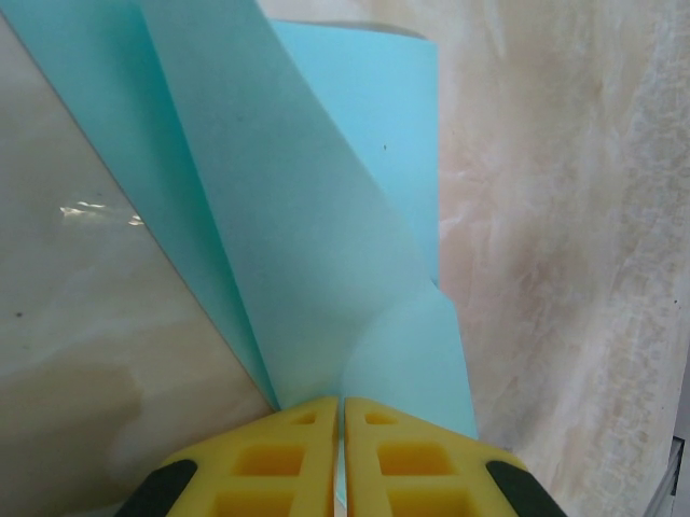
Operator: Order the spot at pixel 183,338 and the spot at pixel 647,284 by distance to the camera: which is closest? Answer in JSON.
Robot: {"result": "spot at pixel 183,338"}
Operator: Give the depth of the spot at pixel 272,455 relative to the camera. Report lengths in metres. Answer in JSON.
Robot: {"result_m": 0.07}
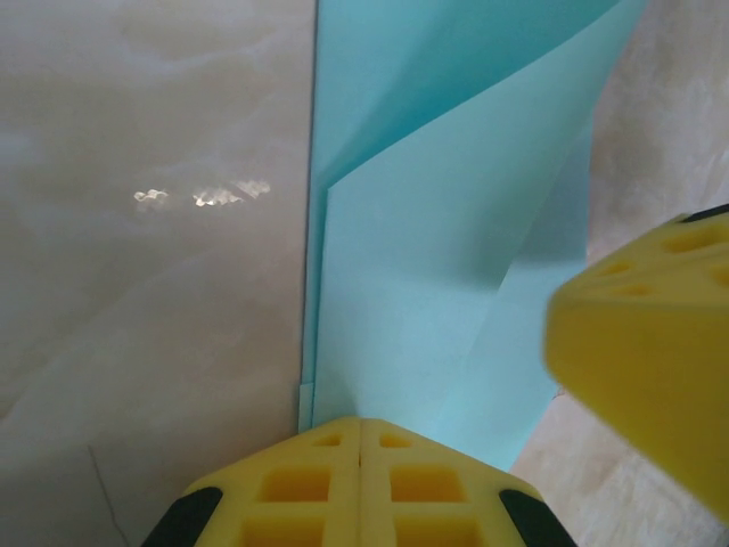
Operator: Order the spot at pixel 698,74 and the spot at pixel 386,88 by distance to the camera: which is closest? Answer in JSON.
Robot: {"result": "spot at pixel 386,88"}
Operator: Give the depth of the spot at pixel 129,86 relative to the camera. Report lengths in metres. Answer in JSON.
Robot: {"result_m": 0.06}
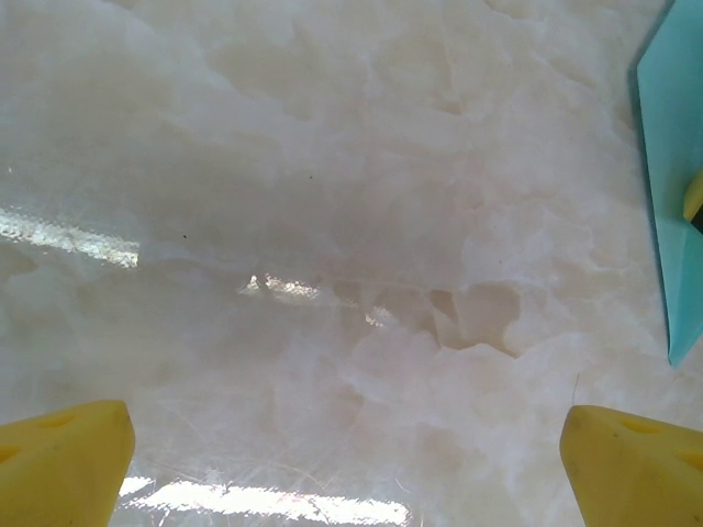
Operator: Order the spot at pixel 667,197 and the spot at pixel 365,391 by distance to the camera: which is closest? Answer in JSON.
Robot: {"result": "spot at pixel 365,391"}
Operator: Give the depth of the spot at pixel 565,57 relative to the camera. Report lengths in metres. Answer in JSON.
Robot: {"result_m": 0.17}
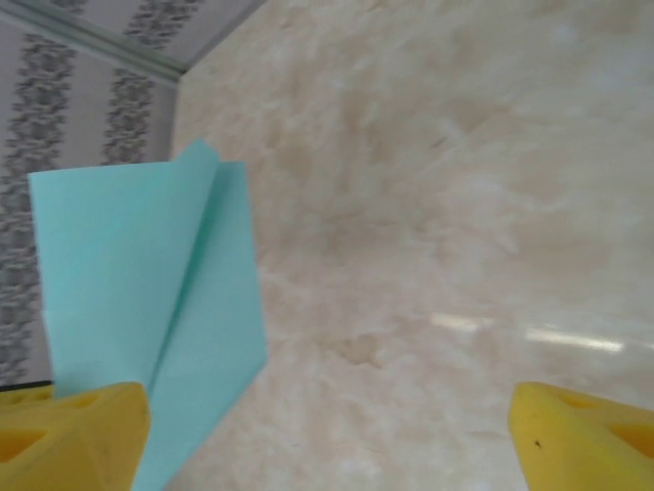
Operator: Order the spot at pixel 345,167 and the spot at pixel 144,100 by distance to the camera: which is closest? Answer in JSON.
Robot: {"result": "spot at pixel 345,167"}
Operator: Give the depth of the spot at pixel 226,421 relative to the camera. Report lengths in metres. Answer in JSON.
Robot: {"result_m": 0.47}
